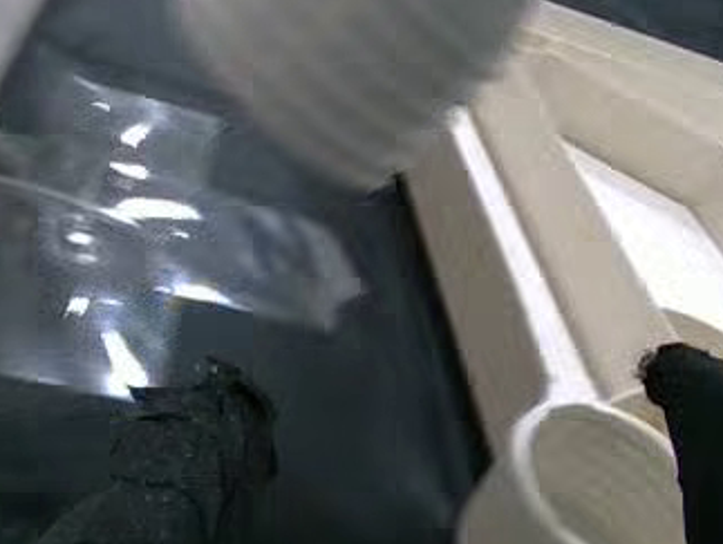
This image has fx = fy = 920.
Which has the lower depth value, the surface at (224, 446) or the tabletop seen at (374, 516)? the surface at (224, 446)
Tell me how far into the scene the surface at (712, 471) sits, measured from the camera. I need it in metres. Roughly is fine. 0.09 m
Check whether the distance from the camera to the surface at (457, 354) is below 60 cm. yes
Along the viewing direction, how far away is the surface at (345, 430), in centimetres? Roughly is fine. 22 cm
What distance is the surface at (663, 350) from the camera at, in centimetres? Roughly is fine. 11 cm
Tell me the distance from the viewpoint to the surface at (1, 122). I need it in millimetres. 264 mm
